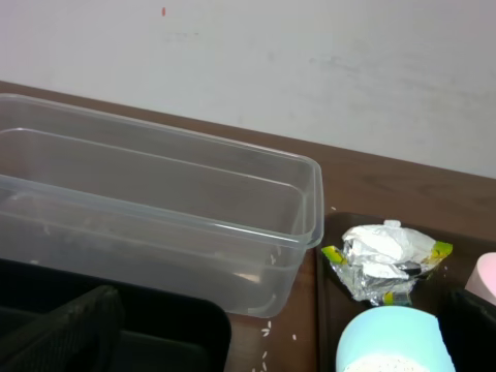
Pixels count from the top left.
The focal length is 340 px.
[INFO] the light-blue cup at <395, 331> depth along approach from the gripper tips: 0.109 m.
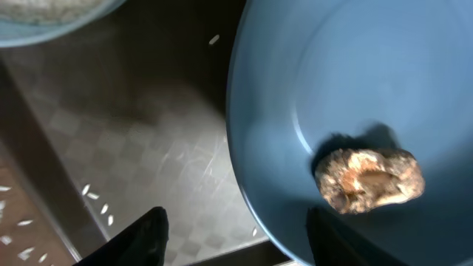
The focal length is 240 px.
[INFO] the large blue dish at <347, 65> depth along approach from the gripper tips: 0.068 m.
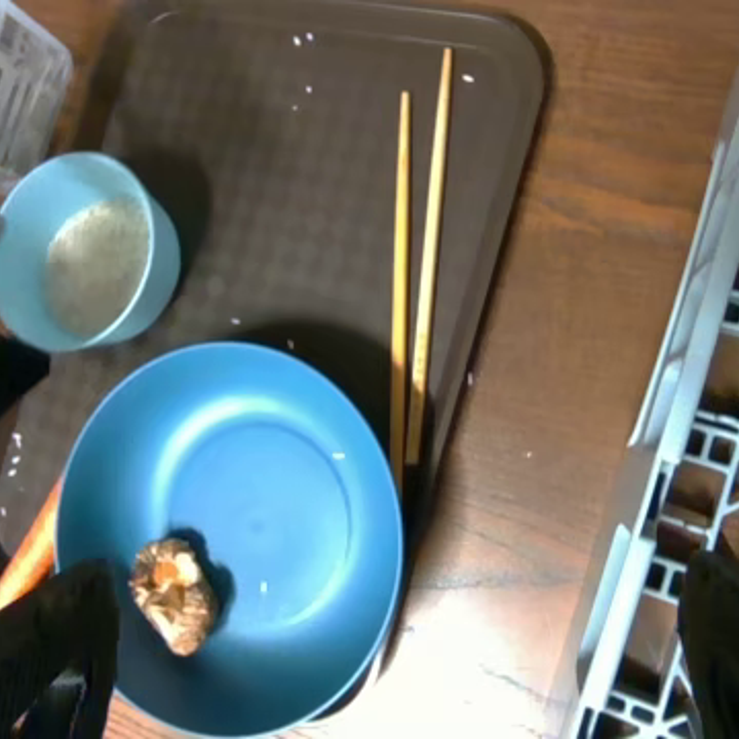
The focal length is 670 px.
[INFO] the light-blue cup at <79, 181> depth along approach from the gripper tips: 0.354 m.
